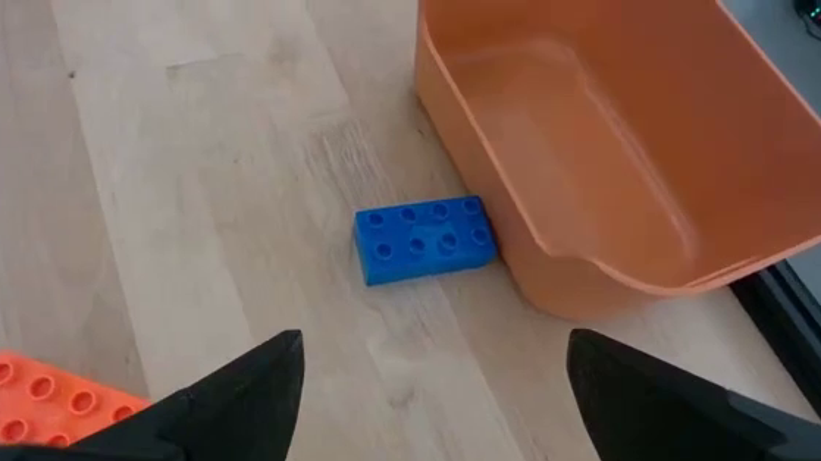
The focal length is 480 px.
The span of the blue block near [420, 240] from edge to edge is 0.034 m.
Comparing the orange bin near [658, 171] with the blue block near [420, 240], the object at greater depth is the orange bin.
A ruler laid along the blue block near [420, 240] would read about 0.065 m.
